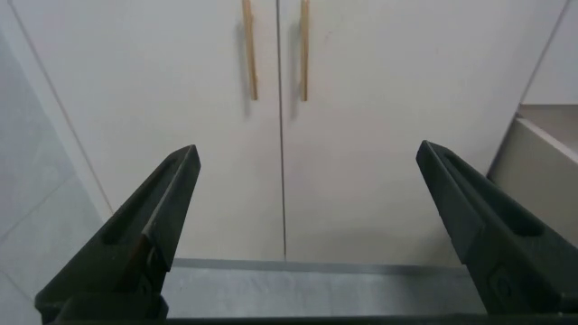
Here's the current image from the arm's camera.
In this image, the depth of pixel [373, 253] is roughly 73 centimetres.
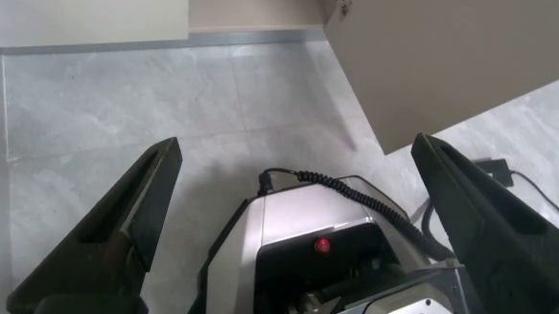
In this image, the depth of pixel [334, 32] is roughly 86 centimetres.
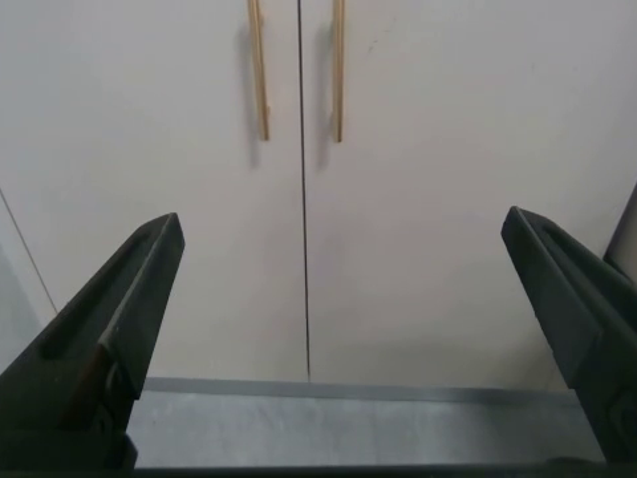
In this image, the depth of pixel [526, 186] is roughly 53 centimetres.
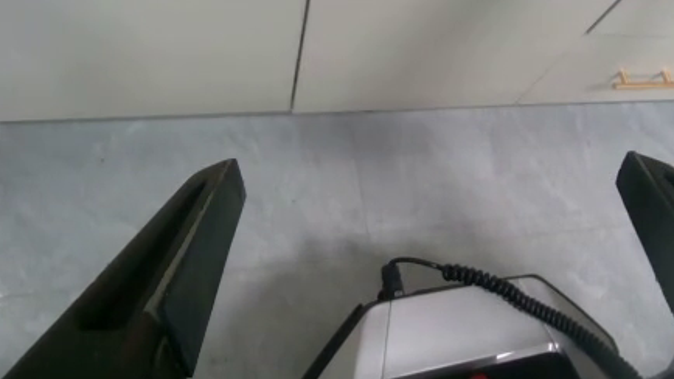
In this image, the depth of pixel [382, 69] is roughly 73 centimetres.
